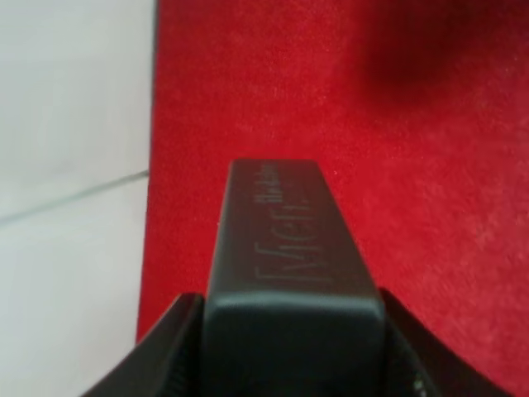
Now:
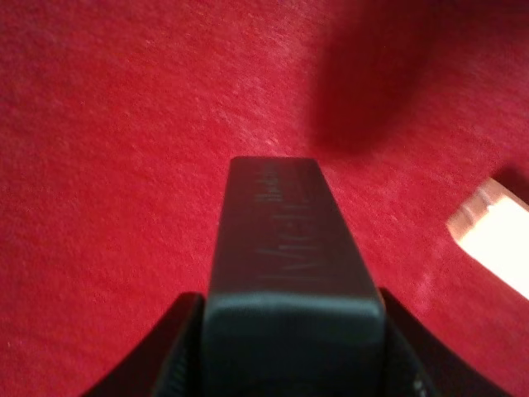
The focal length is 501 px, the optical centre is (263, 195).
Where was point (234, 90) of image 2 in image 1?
hidden
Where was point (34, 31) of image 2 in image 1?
hidden
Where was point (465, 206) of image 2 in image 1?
out of view
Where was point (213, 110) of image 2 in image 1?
hidden
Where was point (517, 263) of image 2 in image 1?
out of view
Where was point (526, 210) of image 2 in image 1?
out of view
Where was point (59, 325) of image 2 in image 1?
out of view
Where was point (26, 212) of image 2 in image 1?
out of view
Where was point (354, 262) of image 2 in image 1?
on the gripper
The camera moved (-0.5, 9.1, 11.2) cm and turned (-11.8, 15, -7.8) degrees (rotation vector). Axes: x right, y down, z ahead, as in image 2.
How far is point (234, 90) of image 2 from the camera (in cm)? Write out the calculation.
Match in image 1: hidden, so can't triangulate
Depth ~ 26.8 cm
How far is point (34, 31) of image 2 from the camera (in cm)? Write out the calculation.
Match in image 1: hidden, so can't triangulate
Depth ~ 27.1 cm
